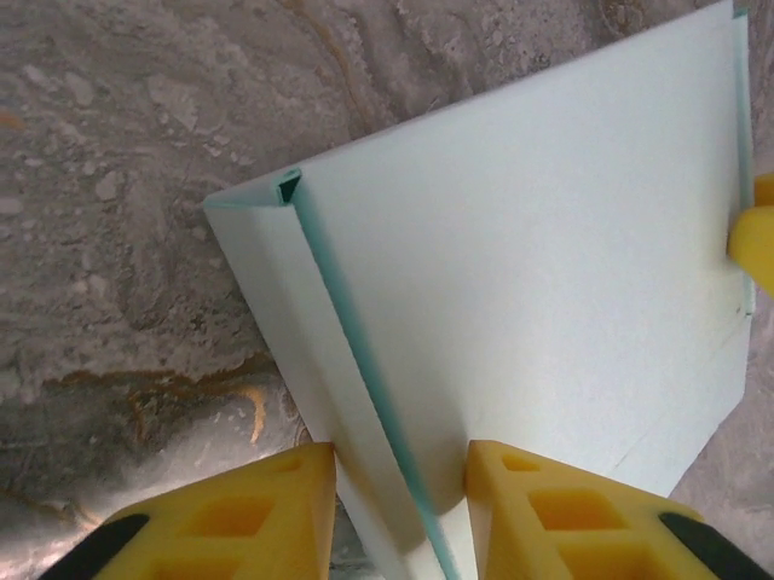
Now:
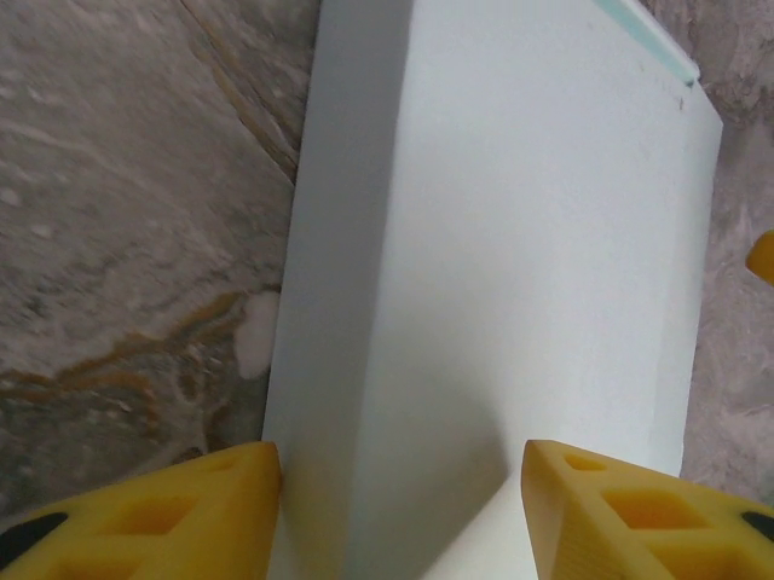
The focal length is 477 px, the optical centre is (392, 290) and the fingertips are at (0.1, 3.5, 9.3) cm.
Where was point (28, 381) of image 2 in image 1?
[179, 381]
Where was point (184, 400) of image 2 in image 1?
[285, 415]
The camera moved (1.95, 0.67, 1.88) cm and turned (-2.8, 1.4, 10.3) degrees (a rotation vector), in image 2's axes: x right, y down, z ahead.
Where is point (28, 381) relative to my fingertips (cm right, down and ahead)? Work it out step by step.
Same point in image 1: (179, 381)
Lens distortion: small
Without the rotation = (179, 381) rotated by (2.8, -1.4, -10.3) degrees = (185, 396)
Shift in x = 185 - 28 = 157 px
Pixels from centre = 185 - 392 = -207 px
Depth = (focal length * move right - pixels from centre * move ahead) / shift = (477 * 1.95 - (-207) * 1.88) / 157 = (930.15 - (-389.16)) / 157 = 1319.31 / 157 = 8.4 cm
Right of the camera = (x - centre x) * depth / focal length = (28 - 392) * 8.4 / 477 = -6.4 cm
Down from the camera = (y - centre y) * depth / focal length = (381 - 290) * 8.4 / 477 = 1.6 cm
From the fingertips = (right, down, depth) - fingertips = (-6.4, 1.6, 8.4) - (0.1, 3.5, 9.3) = (-6.5, -1.9, -0.9) cm
Would the fingertips close on that exact spot? no
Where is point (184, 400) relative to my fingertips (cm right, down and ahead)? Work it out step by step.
Same point in image 1: (285, 415)
Lens distortion: small
Without the rotation = (285, 415) rotated by (2.8, -1.4, -10.3) degrees = (296, 409)
Shift in x = 296 - 184 = 112 px
Pixels from centre = 296 - 392 = -96 px
Depth = (focal length * move right - pixels from centre * move ahead) / shift = (477 * 1.95 - (-96) * 1.88) / 112 = (930.15 - (-180.48)) / 112 = 1110.63 / 112 = 9.9 cm
Right of the camera = (x - centre x) * depth / focal length = (184 - 392) * 9.9 / 477 = -4.3 cm
Down from the camera = (y - centre y) * depth / focal length = (400 - 290) * 9.9 / 477 = 2.3 cm
From the fingertips = (right, down, depth) - fingertips = (-4.3, 2.3, 9.9) - (0.1, 3.5, 9.3) = (-4.4, -1.2, 0.6) cm
Would the fingertips close on that exact spot? maybe
